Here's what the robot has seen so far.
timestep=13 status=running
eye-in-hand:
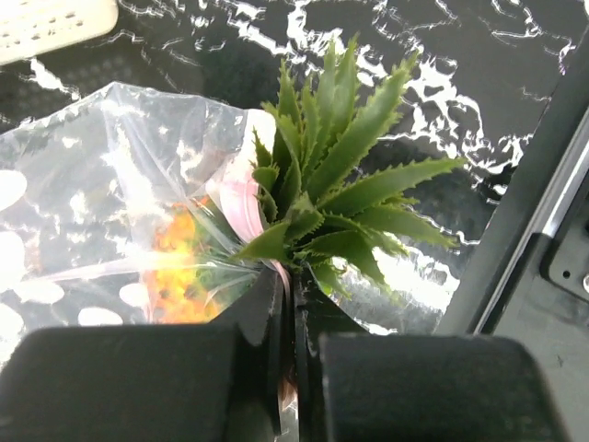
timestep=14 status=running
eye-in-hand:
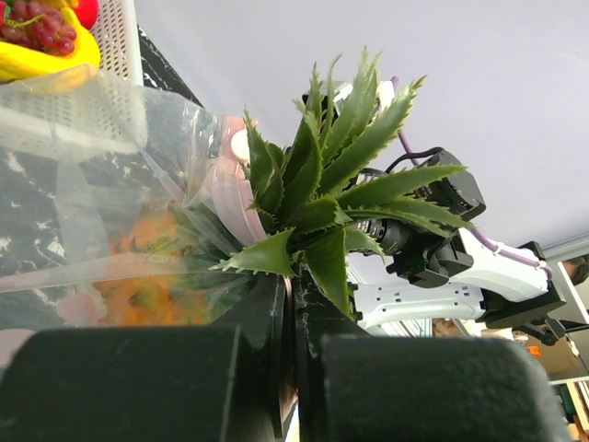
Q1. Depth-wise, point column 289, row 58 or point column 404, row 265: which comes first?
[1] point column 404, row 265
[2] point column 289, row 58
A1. [1]

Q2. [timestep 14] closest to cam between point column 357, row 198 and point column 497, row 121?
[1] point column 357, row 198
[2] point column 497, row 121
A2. [1]

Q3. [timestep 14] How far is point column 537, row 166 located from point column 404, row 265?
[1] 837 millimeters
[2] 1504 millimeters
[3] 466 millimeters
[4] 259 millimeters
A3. [3]

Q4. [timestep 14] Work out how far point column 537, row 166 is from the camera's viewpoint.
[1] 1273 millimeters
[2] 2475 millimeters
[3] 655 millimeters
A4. [3]

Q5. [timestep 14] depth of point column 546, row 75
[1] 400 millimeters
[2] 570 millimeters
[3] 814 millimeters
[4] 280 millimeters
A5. [2]

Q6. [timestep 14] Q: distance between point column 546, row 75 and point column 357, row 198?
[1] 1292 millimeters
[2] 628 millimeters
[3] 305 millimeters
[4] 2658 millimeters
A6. [2]

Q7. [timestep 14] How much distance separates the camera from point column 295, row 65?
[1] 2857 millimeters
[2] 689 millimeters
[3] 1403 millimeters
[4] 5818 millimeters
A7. [2]

